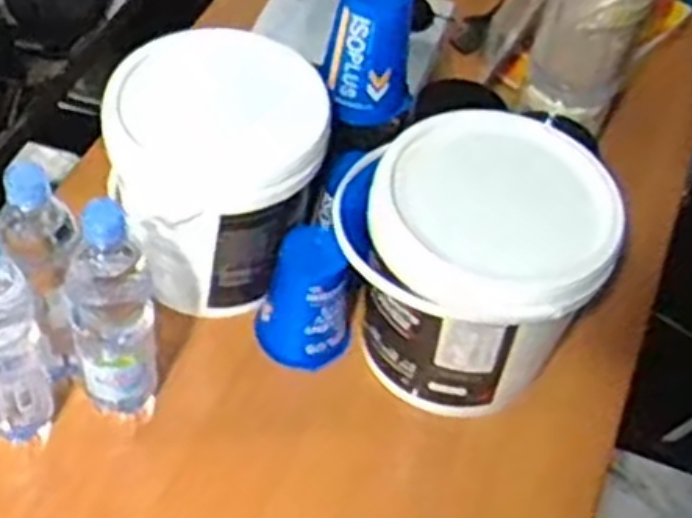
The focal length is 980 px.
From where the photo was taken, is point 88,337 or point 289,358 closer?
point 88,337

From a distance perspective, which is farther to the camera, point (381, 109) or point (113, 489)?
point (381, 109)

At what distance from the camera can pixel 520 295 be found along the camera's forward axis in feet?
2.439

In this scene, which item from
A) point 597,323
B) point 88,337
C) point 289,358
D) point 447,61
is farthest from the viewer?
point 447,61

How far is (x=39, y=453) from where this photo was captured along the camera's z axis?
833mm

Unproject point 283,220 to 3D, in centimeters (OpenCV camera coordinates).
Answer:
(-5.8, -3.4, 87.3)

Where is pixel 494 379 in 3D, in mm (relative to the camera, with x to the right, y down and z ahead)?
(123, 104, 863)

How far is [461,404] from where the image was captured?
90.0 centimetres

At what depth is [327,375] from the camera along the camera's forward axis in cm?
93.6

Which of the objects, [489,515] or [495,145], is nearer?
[495,145]

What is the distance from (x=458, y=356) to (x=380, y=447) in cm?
17.7

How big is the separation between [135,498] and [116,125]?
1.033ft

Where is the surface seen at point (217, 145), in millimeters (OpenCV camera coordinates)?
(-107, -93, 802)

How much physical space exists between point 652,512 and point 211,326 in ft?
3.859

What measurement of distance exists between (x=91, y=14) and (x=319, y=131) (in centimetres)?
41.9

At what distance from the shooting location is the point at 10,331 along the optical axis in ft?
2.472

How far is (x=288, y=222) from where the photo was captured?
87.7 centimetres

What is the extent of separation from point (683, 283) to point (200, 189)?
132.2cm

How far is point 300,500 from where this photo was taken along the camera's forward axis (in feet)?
3.272

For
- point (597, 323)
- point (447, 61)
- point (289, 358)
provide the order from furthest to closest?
1. point (447, 61)
2. point (597, 323)
3. point (289, 358)

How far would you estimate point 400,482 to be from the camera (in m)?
0.961

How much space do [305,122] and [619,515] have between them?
125.2 cm

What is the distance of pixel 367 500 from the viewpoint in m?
0.979
